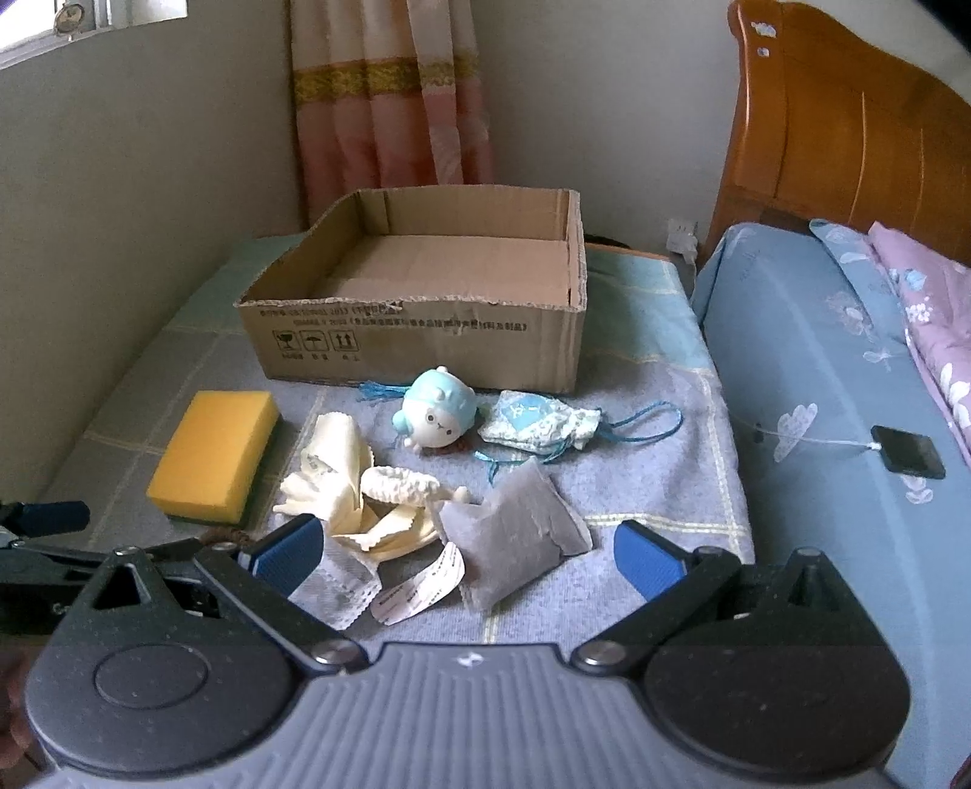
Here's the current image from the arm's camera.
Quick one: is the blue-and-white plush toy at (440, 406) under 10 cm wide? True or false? True.
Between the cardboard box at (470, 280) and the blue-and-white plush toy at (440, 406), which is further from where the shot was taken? The cardboard box.
